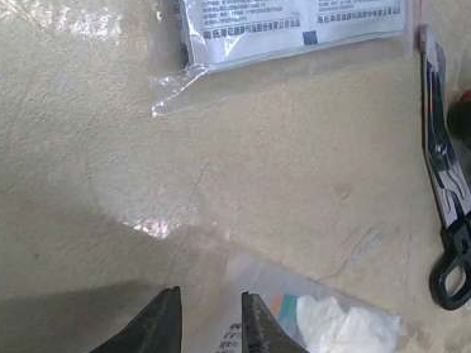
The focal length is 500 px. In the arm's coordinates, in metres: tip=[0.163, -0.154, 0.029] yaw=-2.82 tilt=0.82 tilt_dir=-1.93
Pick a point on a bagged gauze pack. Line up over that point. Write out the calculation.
Bagged gauze pack: pixel (343, 333)
Where the gripper would land: (179, 280)
Gap right in the picture ≈ 0.074 m
Gap up in the picture ≈ -0.037 m
Picture right, in the arm's axes = (cos(yaw), sin(yaw)) = (cos(-2.82), sin(-2.82)) = (-0.949, -0.316)
Picture up, in the arm's axes = (-sin(yaw), cos(yaw)) = (0.316, -0.949)
Move = gap right * picture right + gap up * picture up = 0.074 * (-0.949, -0.316) + (-0.037) * (0.316, -0.949) = (-0.082, 0.012) m
Goal = tip + move = (0.163, -0.154) + (-0.082, 0.012) = (0.081, -0.142) m
Length of the move = sqrt((-0.082)^2 + 0.012^2) = 0.083 m
Lined up before moving (within 0.02 m)? 0.083 >= 0.02, so no
